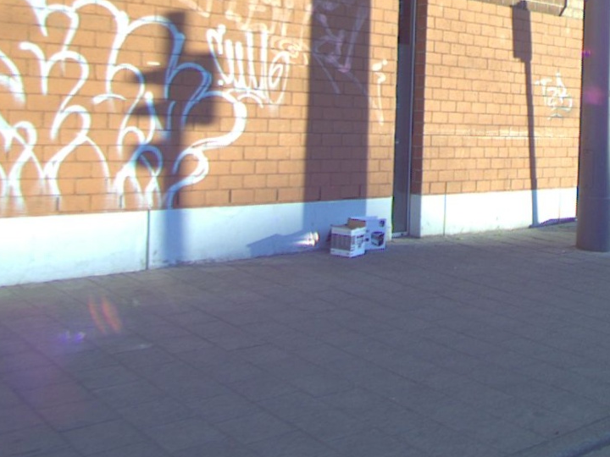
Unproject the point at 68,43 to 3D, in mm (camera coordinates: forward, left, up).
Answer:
(6721, 1813, 1385)

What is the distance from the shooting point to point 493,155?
9719 mm

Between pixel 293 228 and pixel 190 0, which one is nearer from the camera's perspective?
pixel 190 0

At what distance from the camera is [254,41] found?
766 centimetres

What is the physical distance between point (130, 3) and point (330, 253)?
283 centimetres

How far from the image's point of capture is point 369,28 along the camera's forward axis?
8434 millimetres

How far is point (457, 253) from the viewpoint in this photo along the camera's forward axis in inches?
327

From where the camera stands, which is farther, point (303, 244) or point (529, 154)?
point (529, 154)

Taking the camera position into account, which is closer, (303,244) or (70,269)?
(70,269)

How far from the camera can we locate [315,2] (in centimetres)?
801

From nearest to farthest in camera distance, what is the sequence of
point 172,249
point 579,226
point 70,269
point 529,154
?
point 70,269, point 172,249, point 579,226, point 529,154

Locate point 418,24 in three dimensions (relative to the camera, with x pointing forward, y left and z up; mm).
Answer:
(8999, -1233, 2153)

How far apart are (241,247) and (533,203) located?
4167 mm

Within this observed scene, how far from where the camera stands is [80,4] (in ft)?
22.0

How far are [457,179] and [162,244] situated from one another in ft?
11.7

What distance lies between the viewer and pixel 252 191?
7.84 meters

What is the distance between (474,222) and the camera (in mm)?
9642

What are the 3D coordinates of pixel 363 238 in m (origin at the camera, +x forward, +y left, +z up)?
(8.23, -0.57, -0.09)

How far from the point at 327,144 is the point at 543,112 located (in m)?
3.39

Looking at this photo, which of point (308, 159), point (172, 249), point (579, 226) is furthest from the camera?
point (579, 226)

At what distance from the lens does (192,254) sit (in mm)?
7558

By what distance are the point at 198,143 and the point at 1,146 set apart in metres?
1.60

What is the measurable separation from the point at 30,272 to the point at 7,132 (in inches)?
40.7
